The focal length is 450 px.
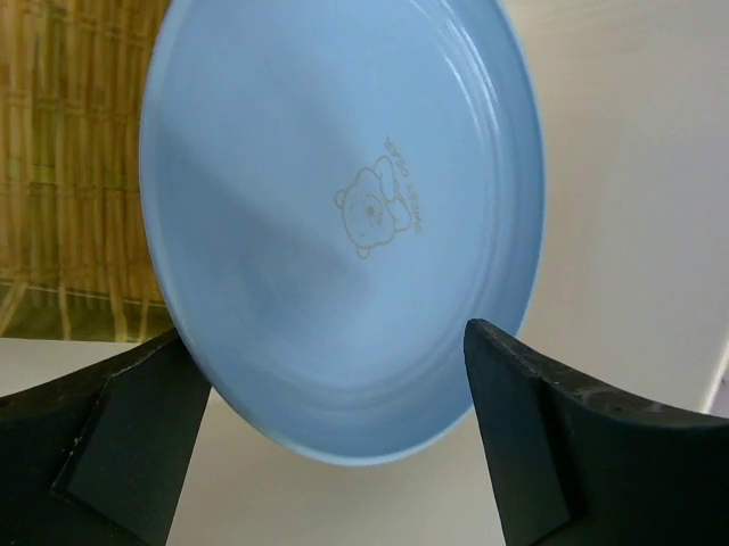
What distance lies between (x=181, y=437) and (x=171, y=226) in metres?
0.058

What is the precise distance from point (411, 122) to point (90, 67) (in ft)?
0.367

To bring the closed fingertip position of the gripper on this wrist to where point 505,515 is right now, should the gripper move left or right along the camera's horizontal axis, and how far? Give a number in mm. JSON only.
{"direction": "right", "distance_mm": 43}

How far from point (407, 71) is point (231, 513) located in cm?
21.9

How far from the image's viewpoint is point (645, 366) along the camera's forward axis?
23.2 cm

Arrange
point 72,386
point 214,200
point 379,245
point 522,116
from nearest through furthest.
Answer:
point 72,386
point 214,200
point 379,245
point 522,116

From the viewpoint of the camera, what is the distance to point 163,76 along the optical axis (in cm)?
10.1

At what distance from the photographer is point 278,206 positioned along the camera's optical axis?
0.142m

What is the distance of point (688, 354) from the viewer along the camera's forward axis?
0.218 meters

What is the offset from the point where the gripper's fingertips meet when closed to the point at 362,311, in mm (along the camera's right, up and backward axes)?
(8, 4, -23)

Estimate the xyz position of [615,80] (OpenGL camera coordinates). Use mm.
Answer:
(139, 105, -236)

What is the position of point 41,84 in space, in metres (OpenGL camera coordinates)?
(-0.093, 0.057, -0.131)

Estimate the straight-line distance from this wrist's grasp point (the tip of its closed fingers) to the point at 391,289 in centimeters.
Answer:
3.9

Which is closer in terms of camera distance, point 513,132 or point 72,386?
point 72,386

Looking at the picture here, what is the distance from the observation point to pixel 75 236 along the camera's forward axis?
14.4 centimetres

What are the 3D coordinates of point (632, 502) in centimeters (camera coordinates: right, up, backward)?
(3.8, -3.1, -6.1)

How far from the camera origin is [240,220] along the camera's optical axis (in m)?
0.132

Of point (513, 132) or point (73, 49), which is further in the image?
point (513, 132)

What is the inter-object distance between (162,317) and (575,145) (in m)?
0.237

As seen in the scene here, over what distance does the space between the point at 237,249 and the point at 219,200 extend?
0.051ft

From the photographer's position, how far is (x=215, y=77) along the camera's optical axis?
0.386 feet

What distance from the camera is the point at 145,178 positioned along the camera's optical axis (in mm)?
101

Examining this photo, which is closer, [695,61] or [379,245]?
[379,245]

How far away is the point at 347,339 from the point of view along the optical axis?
16.9cm

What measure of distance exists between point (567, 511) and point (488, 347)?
2.00 inches

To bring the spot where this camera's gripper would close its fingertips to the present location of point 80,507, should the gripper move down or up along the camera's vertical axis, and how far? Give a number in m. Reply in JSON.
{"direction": "down", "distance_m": 0.024}

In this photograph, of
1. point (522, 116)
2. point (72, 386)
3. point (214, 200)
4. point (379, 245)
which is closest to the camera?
point (72, 386)
